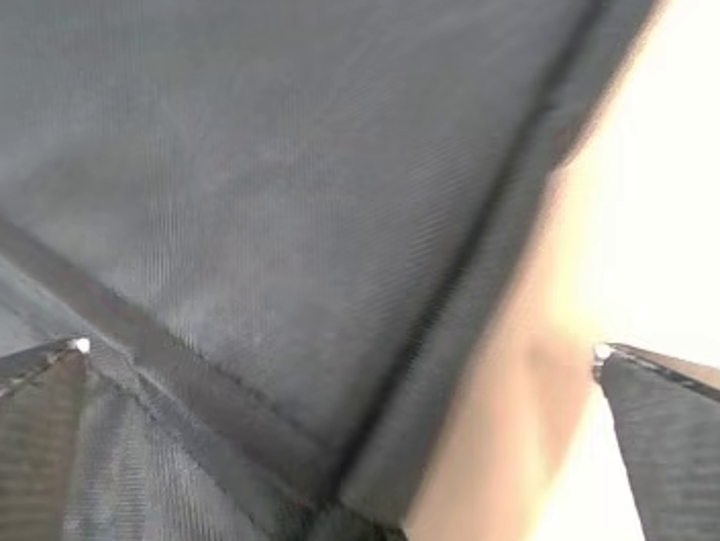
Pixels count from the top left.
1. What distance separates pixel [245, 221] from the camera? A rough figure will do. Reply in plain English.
Seen from the camera, pixel [245, 221] lies at a depth of 12 cm.
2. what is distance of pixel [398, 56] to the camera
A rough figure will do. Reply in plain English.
The depth of pixel [398, 56] is 13 cm.
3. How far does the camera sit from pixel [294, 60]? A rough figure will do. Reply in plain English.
The scene depth at pixel [294, 60] is 13 cm.
